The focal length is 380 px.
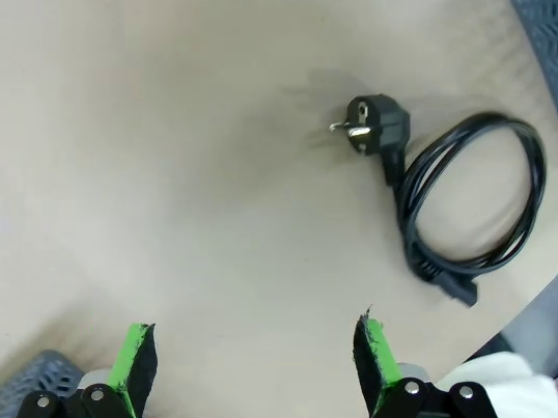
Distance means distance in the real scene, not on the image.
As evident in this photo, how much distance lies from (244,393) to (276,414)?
4.2 centimetres

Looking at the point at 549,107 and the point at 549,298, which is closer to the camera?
the point at 549,107

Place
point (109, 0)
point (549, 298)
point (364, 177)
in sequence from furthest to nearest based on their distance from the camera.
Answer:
point (549, 298)
point (364, 177)
point (109, 0)

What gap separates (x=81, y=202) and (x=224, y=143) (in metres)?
0.105

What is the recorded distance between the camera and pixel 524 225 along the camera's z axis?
0.953ft

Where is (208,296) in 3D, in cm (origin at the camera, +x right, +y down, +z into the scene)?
(-5.0, 6.3, 26.3)

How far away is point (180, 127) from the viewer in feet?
0.746

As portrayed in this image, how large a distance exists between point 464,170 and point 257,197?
0.539 ft

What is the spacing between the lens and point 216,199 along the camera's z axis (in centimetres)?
24.5

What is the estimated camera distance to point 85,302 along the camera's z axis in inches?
9.81

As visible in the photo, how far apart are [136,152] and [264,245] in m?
0.107

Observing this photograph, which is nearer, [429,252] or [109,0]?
[109,0]

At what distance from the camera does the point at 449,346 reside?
12.67 inches

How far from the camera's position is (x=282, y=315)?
278 millimetres

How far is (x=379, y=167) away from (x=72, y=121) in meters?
0.210

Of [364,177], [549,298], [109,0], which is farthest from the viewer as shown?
[549,298]

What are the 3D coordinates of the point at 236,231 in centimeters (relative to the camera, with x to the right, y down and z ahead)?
(-2.8, 1.5, 25.3)

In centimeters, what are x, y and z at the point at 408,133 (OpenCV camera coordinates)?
(8.4, -5.0, 23.3)

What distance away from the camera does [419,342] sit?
31.2 cm

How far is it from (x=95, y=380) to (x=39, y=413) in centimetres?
2.2

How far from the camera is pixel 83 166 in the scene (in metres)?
0.222

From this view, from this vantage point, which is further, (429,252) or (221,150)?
(429,252)

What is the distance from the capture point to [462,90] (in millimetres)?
254
